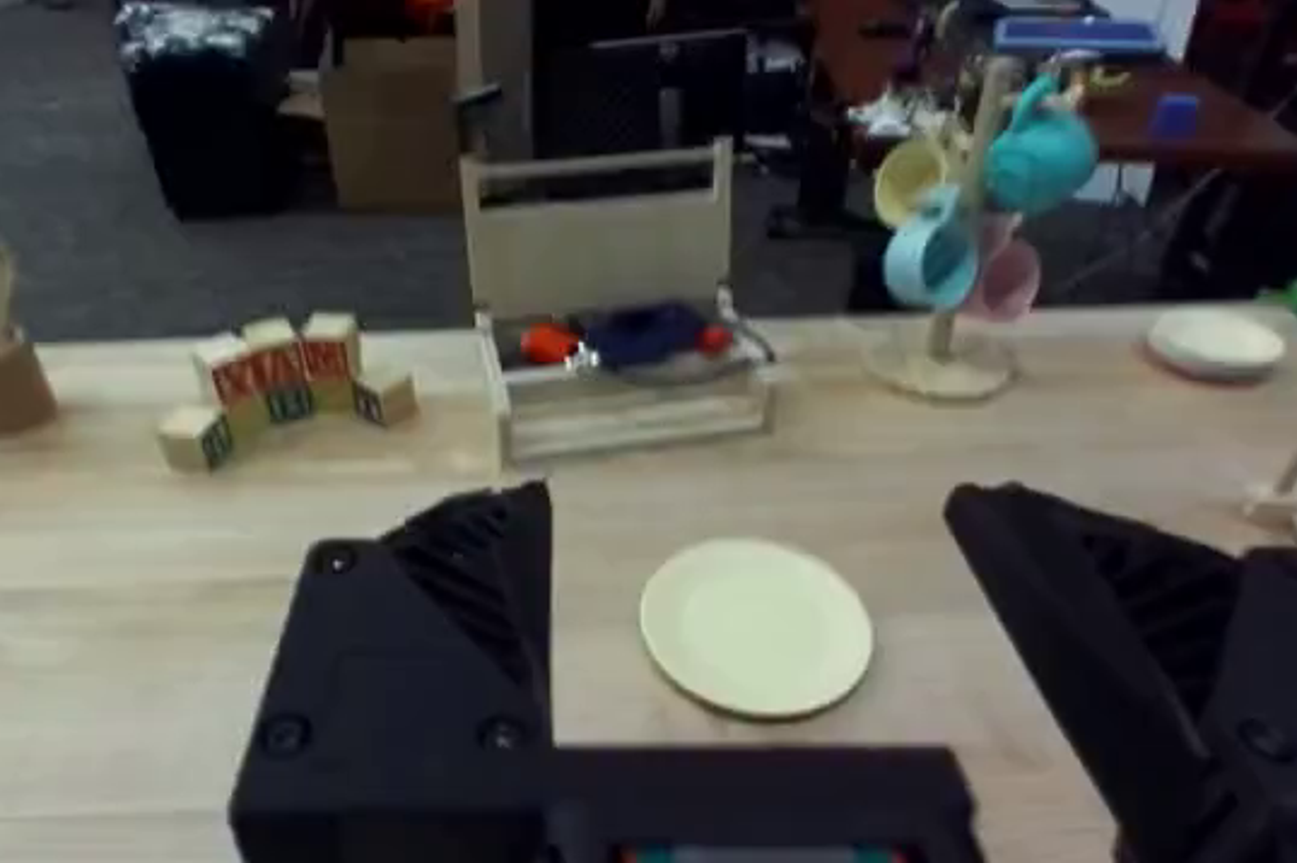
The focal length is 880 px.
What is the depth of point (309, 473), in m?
0.564
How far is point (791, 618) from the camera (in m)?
0.453
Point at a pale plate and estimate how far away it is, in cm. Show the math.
Location: (755, 620)
Edge pixels: (644, 591), (866, 665)
Size in the image = √((866 - 644)² + (665 - 591)²) = 234 px
Physical size ≈ 11.4 cm
Depth = focal length × physical size / size in the image = 880 × 11.4 / 234 = 42.9 cm
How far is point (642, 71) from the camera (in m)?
3.081
